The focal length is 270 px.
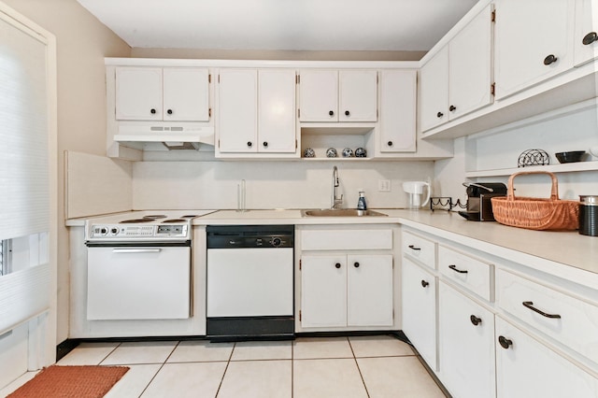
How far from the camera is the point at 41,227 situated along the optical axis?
168 cm

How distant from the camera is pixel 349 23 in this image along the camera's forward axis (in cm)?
225

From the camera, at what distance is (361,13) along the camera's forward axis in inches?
83.7

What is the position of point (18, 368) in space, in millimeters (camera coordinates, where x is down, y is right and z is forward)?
(1010, -1672, 1621)

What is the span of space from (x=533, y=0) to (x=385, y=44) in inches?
59.1

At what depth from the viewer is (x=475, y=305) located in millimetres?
1171

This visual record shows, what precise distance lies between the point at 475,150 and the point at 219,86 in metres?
2.20

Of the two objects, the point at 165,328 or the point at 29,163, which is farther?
the point at 165,328

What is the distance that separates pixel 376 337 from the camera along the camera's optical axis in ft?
6.73

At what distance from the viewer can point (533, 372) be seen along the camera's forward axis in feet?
2.92

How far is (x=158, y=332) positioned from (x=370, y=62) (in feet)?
8.82

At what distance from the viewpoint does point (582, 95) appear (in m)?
1.28

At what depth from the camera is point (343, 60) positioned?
8.84 ft

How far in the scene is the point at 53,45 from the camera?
5.71 ft

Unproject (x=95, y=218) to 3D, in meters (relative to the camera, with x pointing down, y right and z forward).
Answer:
(0.14, -1.49, 2.00)

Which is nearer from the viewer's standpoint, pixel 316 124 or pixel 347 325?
pixel 347 325

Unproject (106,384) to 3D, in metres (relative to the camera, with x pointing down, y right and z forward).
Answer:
(1.06, -1.10, 1.56)

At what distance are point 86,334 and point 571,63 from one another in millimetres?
3079

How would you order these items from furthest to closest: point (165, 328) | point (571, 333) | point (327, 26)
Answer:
1. point (327, 26)
2. point (165, 328)
3. point (571, 333)

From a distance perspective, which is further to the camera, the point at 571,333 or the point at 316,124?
the point at 316,124

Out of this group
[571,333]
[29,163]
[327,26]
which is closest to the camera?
[571,333]

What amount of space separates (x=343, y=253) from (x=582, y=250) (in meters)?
1.28

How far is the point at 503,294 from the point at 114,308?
2.24 metres
